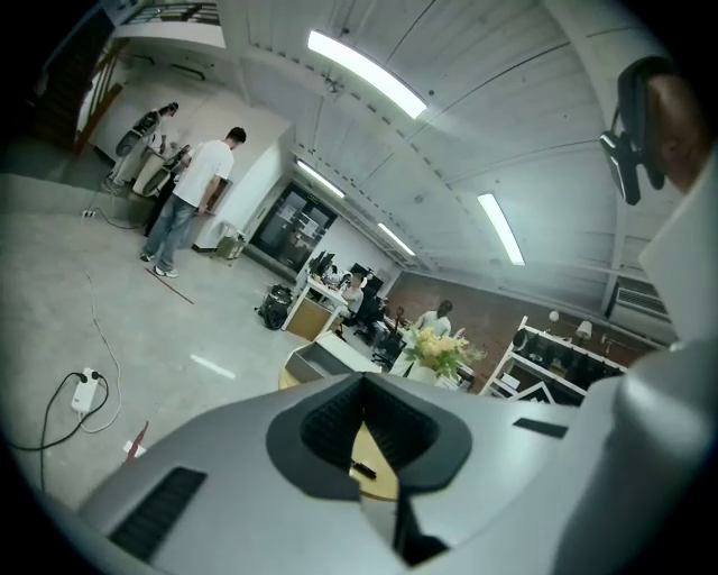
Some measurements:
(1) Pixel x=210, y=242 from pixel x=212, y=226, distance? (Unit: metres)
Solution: 0.38 m.
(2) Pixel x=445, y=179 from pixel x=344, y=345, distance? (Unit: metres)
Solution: 2.47 m.
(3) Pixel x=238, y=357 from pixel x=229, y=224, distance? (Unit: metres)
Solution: 2.59 m.
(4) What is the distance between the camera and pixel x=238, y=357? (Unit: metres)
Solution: 1.14 m.
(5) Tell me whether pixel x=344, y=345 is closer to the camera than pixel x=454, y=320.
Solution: Yes.
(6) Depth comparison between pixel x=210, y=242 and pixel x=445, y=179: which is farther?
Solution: Pixel x=210, y=242.
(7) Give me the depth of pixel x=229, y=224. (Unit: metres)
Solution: 2.51 m.
